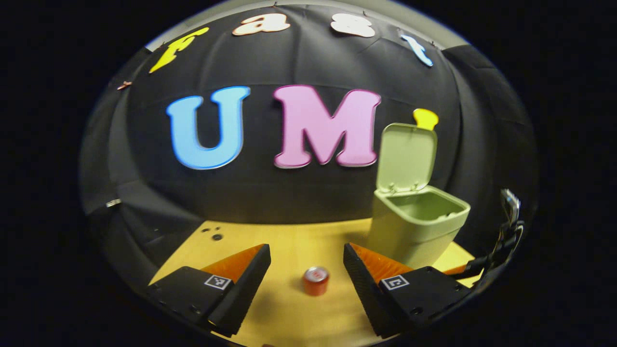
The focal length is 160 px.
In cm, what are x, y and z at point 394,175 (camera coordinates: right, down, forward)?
(22.7, -1.2, 35.8)

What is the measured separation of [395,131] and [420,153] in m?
0.119

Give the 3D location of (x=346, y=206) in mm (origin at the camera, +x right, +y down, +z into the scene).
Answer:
(161, 123, 610)

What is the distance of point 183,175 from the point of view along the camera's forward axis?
479mm

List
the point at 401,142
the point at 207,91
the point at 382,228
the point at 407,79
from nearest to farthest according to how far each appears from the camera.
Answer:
the point at 382,228 → the point at 401,142 → the point at 207,91 → the point at 407,79

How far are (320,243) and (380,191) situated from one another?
0.346 metres

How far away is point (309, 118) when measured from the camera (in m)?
0.461

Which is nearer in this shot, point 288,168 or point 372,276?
point 372,276

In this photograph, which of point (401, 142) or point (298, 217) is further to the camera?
point (298, 217)

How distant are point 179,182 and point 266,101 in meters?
0.513

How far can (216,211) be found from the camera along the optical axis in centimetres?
57.1

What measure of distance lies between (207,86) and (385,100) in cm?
65.1

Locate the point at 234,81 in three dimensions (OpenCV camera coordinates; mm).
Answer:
(-249, -379, 377)

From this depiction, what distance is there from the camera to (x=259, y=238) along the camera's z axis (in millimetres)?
578

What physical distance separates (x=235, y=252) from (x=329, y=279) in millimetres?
354

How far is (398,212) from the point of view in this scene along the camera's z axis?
0.229 metres

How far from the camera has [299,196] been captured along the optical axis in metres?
0.574

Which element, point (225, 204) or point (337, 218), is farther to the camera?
point (337, 218)

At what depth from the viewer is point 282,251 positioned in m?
0.507

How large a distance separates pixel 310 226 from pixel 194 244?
1.769 feet

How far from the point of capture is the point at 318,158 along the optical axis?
51.4cm

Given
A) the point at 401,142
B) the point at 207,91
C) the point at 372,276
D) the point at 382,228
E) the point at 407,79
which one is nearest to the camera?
the point at 372,276

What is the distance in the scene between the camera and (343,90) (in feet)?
1.414
